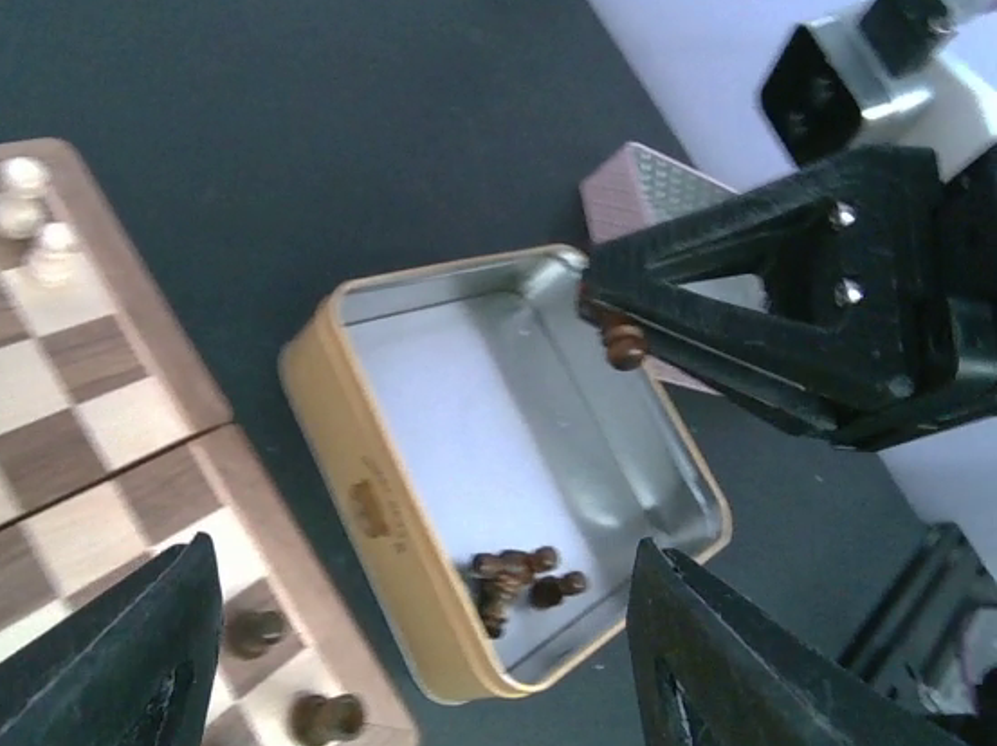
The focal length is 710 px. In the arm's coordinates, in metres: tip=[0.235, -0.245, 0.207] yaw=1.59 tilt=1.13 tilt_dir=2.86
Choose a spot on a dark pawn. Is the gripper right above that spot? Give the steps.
Dark pawn: pixel (253, 629)
Where the gripper would land: (116, 720)
Offset right in the picture: about 0.029 m
Offset up in the picture: about 0.025 m
Picture right, in the arm's axes = (cos(yaw), sin(yaw)) = (cos(1.59), sin(1.59)) = (-0.019, 1.000)
Picture up, in the arm's axes = (-sin(yaw), cos(yaw)) = (-1.000, -0.019)
Move = offset right * picture right + offset up * picture up = 0.029 * (-0.019, 1.000) + 0.025 * (-1.000, -0.019) = (-0.026, 0.029) m
Target = tip + move = (0.235, -0.245) + (-0.026, 0.029) = (0.209, -0.216) m
Distance to move = sqrt((-0.026)^2 + 0.029^2) = 0.039 m
Lined up (within 0.02 m)? 0.039 >= 0.02, so no
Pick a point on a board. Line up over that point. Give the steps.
Board: pixel (42, 440)
Where the gripper would land: (116, 720)
Offset right in the picture: about -0.049 m
Offset up in the picture: about 0.080 m
Picture right, in the arm's axes = (cos(yaw), sin(yaw)) = (cos(1.59), sin(1.59)) = (-0.019, 1.000)
Picture up, in the arm's axes = (-sin(yaw), cos(yaw)) = (-1.000, -0.019)
Move = offset right * picture right + offset up * picture up = -0.049 * (-0.019, 1.000) + 0.080 * (-1.000, -0.019) = (-0.079, -0.051) m
Target = tip + move = (0.235, -0.245) + (-0.079, -0.051) = (0.156, -0.296) m
Distance to move = sqrt((-0.079)^2 + (-0.051)^2) = 0.094 m
Lined up already (within 0.02 m)? 0.094 >= 0.02, so no
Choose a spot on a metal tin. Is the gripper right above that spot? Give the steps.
Metal tin: pixel (469, 422)
Where the gripper would land: (116, 720)
Offset right in the picture: about 0.144 m
Offset up in the picture: about 0.151 m
Picture right, in the arm's axes = (cos(yaw), sin(yaw)) = (cos(1.59), sin(1.59)) = (-0.019, 1.000)
Picture up, in the arm's axes = (-sin(yaw), cos(yaw)) = (-1.000, -0.019)
Move = offset right * picture right + offset up * picture up = 0.144 * (-0.019, 1.000) + 0.151 * (-1.000, -0.019) = (-0.154, 0.141) m
Target = tip + move = (0.235, -0.245) + (-0.154, 0.141) = (0.081, -0.104) m
Distance to move = sqrt((-0.154)^2 + 0.141^2) = 0.209 m
Lined up (within 0.02 m)? 0.209 >= 0.02, so no
